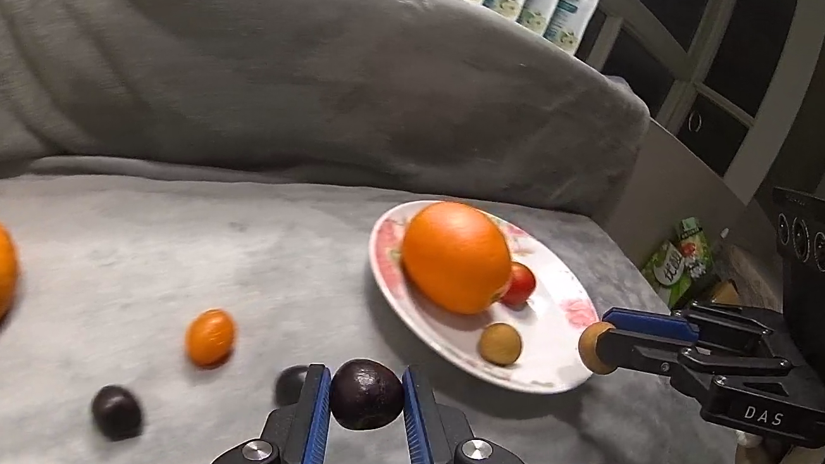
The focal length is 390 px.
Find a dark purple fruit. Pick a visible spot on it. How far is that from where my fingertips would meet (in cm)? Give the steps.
Where the fingertips would meet: at (366, 377), depth: about 13.1 cm
Dark purple fruit: at (367, 394), depth: about 10.9 cm
Ahead = object depth - fingertip depth = 10.9 - 13.1 = -2.2 cm
Right of the fingertips: about 0.0 cm
Down from the fingertips: about -0.1 cm
Distance = sqrt(ahead^2 + right^2 + down^2) = sqrt((-2.2)^2 + 0.0^2 + (-0.1)^2) = 2.2 cm
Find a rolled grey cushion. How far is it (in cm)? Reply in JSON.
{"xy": [248, 58], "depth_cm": 23.5}
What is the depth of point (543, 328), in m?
0.265
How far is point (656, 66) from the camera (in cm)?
121.9
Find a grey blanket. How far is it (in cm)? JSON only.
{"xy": [122, 267], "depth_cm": 20.1}
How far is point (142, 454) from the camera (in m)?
0.135
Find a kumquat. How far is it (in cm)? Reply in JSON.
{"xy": [210, 338], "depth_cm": 17.3}
